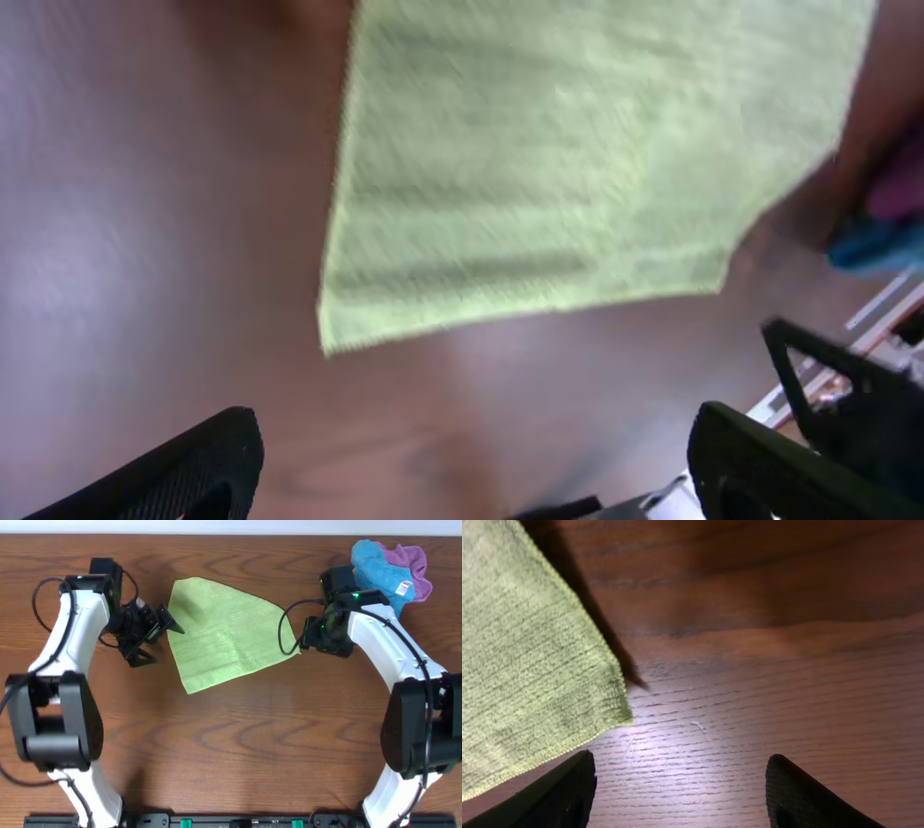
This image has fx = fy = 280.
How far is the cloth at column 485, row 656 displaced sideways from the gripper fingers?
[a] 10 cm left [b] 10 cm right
[a]

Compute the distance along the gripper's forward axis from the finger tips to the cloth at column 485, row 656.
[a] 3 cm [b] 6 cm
[b]

